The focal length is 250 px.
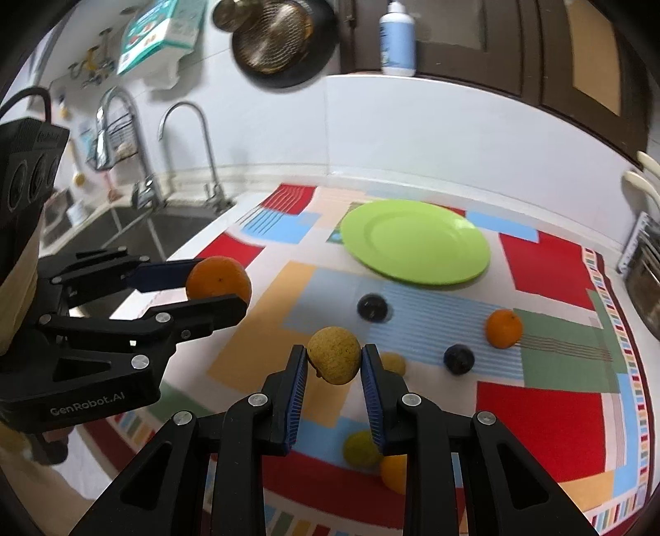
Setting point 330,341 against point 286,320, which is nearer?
point 330,341

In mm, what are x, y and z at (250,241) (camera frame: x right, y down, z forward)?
(-127, -64, 369)

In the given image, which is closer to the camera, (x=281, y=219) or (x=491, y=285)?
(x=491, y=285)

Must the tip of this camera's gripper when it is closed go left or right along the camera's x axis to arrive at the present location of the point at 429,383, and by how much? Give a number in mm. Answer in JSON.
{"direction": "right", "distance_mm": 81}

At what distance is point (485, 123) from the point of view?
0.307 m

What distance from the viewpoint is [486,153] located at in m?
0.341

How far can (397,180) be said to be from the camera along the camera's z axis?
1.437ft

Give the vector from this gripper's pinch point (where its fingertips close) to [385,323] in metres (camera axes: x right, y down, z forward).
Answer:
(0.050, 0.004, 0.119)

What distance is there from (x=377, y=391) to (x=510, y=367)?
20.1 centimetres

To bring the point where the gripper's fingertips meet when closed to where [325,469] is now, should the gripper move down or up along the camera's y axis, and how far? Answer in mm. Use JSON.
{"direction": "down", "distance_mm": 97}

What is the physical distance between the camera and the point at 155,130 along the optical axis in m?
0.513

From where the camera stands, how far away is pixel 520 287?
0.279 meters

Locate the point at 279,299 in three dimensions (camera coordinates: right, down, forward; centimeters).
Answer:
(-6.1, 1.8, 27.7)

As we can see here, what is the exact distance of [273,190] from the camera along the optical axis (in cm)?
52.3

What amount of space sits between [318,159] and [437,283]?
350mm

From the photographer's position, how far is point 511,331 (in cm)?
19.7

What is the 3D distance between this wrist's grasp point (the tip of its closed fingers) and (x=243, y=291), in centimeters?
6.0

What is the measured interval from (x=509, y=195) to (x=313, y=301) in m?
0.406

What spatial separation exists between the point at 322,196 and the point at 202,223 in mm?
275

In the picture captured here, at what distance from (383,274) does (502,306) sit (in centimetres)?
15.5

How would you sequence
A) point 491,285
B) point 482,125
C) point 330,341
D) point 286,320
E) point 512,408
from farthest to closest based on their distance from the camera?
point 482,125
point 491,285
point 286,320
point 512,408
point 330,341

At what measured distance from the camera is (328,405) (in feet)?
0.614

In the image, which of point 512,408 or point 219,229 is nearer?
point 512,408

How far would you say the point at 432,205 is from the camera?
407 millimetres

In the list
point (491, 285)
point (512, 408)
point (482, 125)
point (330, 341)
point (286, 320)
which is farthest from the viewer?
point (482, 125)

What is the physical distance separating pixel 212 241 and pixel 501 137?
508mm

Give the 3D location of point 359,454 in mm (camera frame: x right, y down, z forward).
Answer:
(17, 112, 139)
